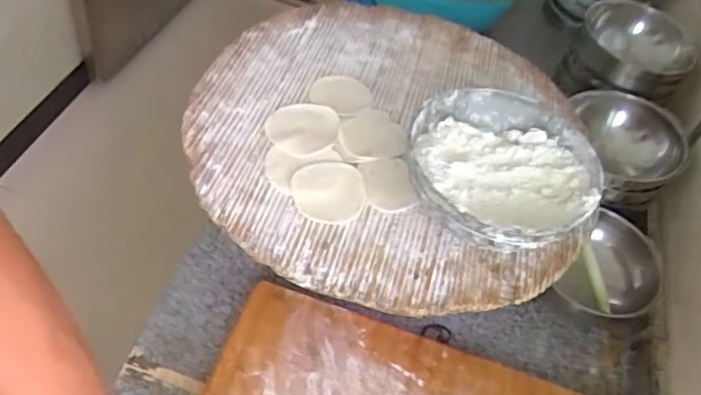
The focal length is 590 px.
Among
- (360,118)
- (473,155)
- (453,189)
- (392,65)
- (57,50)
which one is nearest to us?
(453,189)

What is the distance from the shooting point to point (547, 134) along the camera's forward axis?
0.554 meters

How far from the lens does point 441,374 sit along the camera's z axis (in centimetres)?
56.2

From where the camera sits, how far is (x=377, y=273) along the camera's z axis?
1.664 feet

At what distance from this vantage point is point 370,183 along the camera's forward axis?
1.873 ft

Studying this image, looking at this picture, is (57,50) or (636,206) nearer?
(636,206)

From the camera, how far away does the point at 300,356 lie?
552mm

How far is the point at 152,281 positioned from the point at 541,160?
173.2cm

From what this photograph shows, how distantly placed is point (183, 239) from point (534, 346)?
1.630m

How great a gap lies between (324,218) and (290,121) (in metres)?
0.118

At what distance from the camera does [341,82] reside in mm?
645

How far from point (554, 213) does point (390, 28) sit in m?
0.331

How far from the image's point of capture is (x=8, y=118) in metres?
1.436

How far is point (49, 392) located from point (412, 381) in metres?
0.315

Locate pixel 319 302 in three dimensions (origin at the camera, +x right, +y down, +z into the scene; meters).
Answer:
(-0.031, 0.105, 0.587)

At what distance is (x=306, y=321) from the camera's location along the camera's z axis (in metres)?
0.573

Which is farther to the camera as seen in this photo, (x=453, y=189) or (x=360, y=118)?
(x=360, y=118)

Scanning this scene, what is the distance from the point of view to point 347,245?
0.518 meters

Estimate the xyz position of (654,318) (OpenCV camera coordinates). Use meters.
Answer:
(0.316, 0.126, 0.619)

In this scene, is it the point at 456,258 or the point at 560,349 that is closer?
the point at 456,258

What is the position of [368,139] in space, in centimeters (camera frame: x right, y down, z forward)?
(1.9, -5.8, 59.6)

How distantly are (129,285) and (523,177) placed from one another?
5.759ft

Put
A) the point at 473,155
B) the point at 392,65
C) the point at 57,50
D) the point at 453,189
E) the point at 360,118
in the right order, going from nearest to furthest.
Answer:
1. the point at 453,189
2. the point at 473,155
3. the point at 360,118
4. the point at 392,65
5. the point at 57,50
